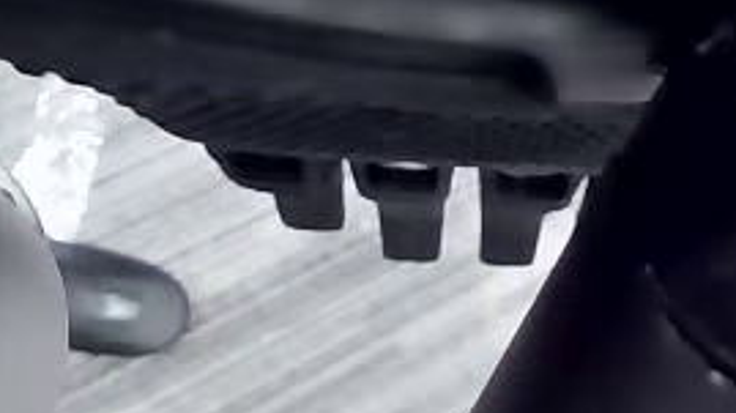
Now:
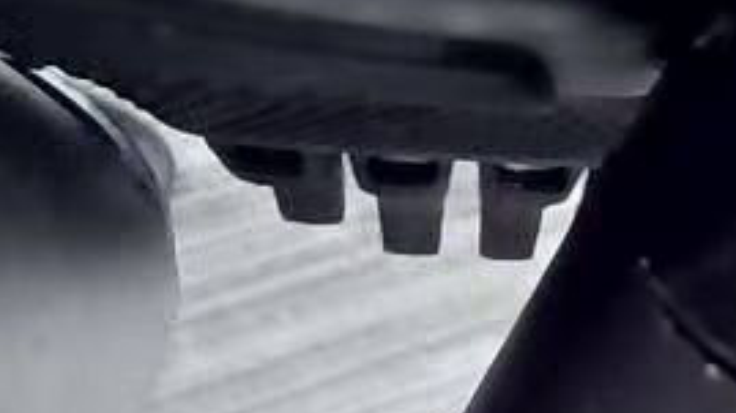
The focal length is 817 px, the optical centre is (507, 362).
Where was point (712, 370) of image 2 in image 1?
moved
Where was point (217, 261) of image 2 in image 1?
[242, 383]
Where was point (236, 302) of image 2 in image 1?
out of view
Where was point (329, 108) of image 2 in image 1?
on the gripper
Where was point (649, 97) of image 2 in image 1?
on the gripper
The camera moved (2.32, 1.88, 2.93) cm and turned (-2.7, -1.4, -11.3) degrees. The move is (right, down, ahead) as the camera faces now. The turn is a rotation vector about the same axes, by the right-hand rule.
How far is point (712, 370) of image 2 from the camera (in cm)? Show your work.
Same point in image 1: it moved, so can't triangulate
Estimated depth ≈ 6.2 cm
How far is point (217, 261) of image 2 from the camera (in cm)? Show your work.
Same point in image 1: (242, 383)
Lens distortion: small
Corrected for the turn = (242, 383) rotated by (2.7, 1.4, 11.3) degrees = (268, 295)
Disparity in x = 268 - 217 = 51 px
Pixels from centre = 268 - 507 = -239 px
Depth = (focal length · move right - pixels from centre · move ahead) / disparity = (817 · 2.32 - (-239) · 2.93) / 51 = (1895.44 - (-700.27)) / 51 = 2595.71 / 51 = 50.9 cm
